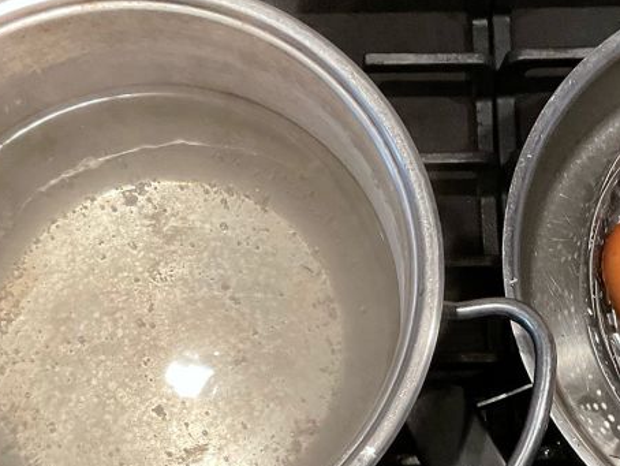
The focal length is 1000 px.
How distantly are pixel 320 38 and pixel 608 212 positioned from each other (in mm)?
247

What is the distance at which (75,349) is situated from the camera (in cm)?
66

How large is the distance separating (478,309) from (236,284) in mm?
219

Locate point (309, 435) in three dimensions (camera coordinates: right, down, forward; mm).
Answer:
(0, 126, 617)

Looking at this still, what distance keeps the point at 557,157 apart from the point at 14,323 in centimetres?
38

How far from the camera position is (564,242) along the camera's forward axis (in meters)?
0.66

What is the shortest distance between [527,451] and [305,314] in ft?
0.74

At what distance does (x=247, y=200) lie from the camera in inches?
26.9

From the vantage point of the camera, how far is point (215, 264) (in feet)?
2.21

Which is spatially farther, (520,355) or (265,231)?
(265,231)

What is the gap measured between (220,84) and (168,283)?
13 centimetres

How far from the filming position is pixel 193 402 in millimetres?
640

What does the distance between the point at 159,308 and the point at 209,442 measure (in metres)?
0.10

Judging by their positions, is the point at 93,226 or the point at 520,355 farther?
the point at 93,226

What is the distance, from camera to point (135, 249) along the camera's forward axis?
682mm

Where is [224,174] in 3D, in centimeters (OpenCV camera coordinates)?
(-6, -4, 69)

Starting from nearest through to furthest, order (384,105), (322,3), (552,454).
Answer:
(384,105) < (552,454) < (322,3)

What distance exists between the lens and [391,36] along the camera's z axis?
2.40 ft

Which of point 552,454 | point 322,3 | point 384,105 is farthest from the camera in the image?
point 322,3

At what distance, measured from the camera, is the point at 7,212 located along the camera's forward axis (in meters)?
0.69

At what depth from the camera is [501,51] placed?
2.31 ft

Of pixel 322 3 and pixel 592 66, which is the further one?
pixel 322 3

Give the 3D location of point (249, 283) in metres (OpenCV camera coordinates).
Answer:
(-0.04, 0.03, 0.67)
